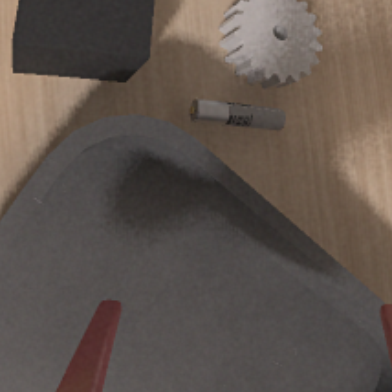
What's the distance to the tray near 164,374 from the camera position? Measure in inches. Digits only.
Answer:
7.5
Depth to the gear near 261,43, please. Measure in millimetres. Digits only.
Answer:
194
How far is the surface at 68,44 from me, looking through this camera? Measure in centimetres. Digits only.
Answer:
14.2
